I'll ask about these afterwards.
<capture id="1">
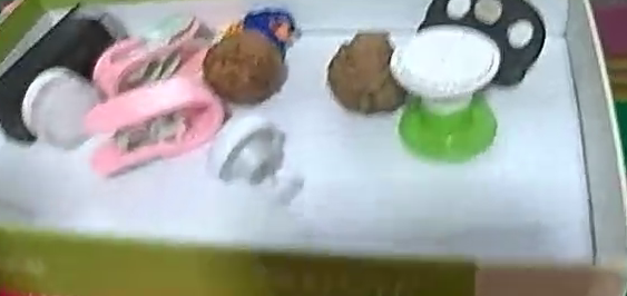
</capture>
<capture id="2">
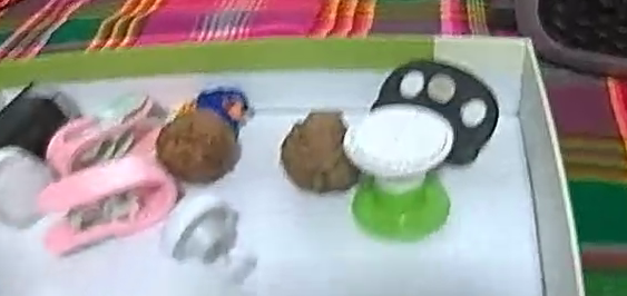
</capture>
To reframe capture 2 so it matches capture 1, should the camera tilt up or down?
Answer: Down
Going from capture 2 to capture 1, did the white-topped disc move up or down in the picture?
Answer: Up
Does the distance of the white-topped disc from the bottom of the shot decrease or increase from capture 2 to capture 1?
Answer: Increase
